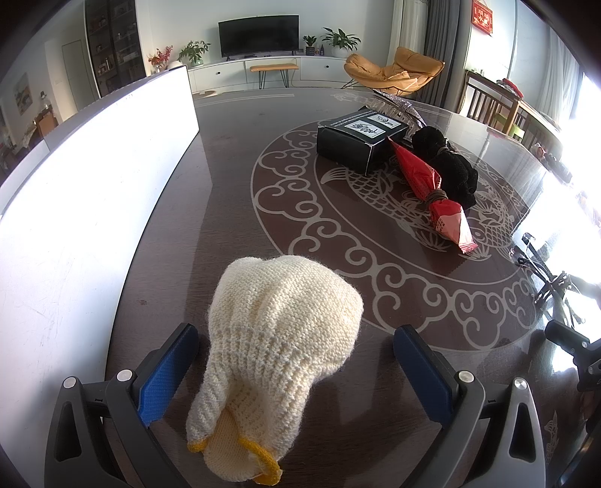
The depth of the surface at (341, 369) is 10.9 cm.
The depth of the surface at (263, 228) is 16.3 cm.
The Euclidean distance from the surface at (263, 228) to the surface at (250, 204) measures 2.9 cm.
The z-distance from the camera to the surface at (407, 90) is 138.1 cm.
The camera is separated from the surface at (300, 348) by 7.7 cm.
